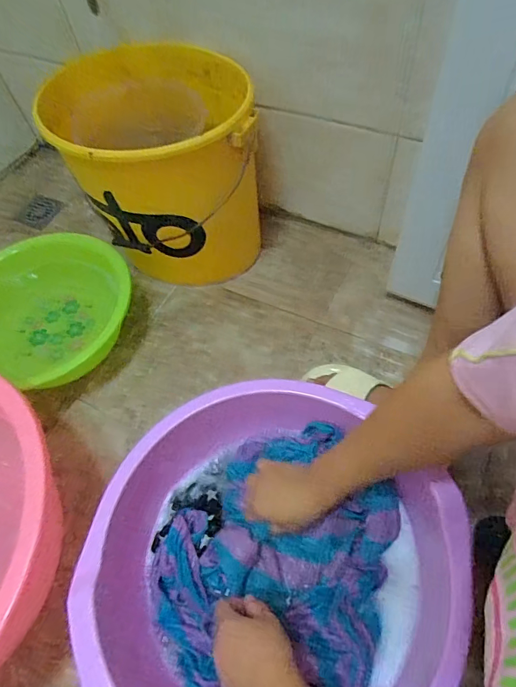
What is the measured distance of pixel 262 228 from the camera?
852 millimetres

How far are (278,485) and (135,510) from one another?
0.683ft

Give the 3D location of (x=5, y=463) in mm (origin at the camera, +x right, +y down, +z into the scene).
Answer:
(-393, 187, 665)

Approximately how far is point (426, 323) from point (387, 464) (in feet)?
1.679

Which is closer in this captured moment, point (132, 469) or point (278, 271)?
point (132, 469)

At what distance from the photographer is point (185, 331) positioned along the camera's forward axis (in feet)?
2.611

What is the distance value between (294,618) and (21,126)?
119.5 cm

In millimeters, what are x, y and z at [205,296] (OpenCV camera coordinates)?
(-101, -91, 826)

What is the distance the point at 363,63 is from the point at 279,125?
167mm

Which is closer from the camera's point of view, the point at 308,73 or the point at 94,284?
the point at 308,73

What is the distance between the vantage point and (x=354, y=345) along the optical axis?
79.0 centimetres

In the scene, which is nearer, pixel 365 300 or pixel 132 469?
pixel 132 469

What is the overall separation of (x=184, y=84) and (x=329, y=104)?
242 mm

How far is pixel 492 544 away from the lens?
577mm

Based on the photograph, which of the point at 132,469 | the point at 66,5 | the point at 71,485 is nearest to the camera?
the point at 132,469

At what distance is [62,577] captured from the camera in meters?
0.587

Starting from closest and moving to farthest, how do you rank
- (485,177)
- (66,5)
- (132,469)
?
(485,177) → (132,469) → (66,5)

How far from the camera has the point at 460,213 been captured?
443 mm

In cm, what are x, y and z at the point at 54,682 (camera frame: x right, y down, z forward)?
(-25.6, 42.8, 53.8)

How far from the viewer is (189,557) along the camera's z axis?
532 millimetres

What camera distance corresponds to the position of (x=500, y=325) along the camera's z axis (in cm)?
29.1

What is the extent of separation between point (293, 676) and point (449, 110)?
2.313 feet

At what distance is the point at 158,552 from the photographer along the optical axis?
1.778 ft
